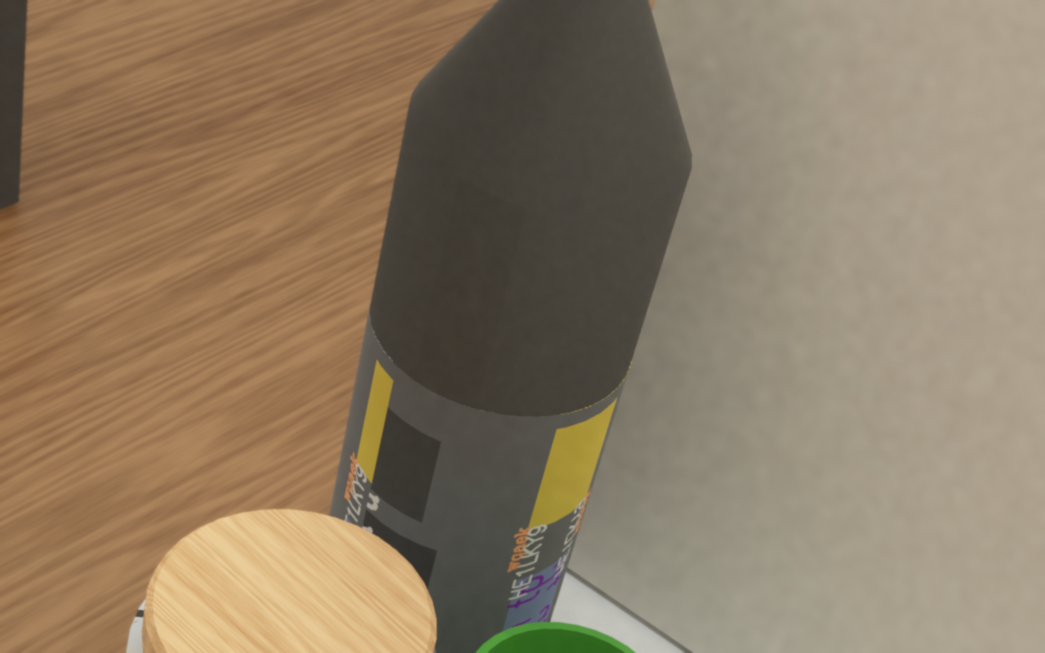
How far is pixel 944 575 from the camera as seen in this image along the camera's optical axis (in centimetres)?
62.9

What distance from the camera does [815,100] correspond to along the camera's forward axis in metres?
0.582

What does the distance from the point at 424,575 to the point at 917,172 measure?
0.685 ft

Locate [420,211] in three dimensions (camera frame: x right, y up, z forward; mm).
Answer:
(-30, 34, 545)

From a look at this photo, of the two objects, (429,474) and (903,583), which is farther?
(903,583)

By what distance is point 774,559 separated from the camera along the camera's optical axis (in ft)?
2.205

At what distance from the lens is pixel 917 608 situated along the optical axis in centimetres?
64.2

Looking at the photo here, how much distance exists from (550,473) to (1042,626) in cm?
17.5

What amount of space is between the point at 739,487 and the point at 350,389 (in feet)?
4.307

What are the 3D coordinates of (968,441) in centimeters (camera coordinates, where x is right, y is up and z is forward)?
(14.6, -3.8, 60.1)

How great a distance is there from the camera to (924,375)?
0.600 m

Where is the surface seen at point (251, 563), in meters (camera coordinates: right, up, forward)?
(-0.077, -0.068, 0.523)

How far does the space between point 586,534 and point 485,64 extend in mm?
257

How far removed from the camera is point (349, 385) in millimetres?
1959

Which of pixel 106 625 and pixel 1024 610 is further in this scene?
pixel 106 625

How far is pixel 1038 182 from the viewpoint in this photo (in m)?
0.548

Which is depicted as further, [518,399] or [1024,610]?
[1024,610]

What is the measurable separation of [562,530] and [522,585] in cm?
2.4

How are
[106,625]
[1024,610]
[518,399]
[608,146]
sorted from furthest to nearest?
[106,625] → [1024,610] → [518,399] → [608,146]

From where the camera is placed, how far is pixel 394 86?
2.452m

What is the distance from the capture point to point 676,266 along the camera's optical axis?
643 millimetres

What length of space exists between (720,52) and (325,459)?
1.313 m

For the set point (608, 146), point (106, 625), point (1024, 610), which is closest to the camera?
point (608, 146)
